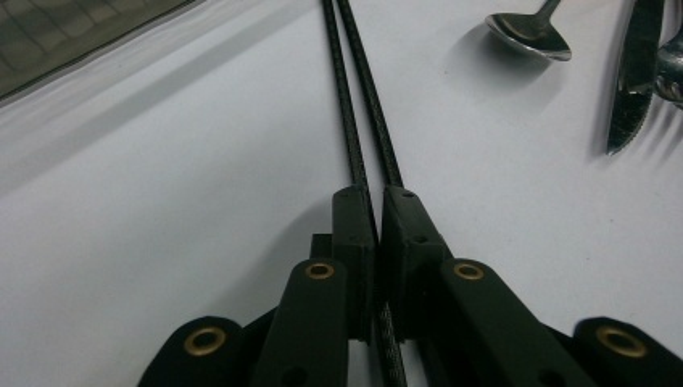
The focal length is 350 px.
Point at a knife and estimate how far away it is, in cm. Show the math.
Position in the image: (641, 41)
Endpoints: (618, 74), (652, 79)
Size in pixels = √((652 - 618)² + (79 - 74)²) = 34 px
Actual size ≈ 1.4 cm
Depth = focal length × actual size / size in pixels = 350 × 1.4 / 34 = 14.4 cm
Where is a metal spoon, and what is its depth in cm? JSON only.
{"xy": [527, 31], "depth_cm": 13.7}
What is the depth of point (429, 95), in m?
0.138
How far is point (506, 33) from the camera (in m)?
0.133
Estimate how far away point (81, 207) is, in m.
0.111
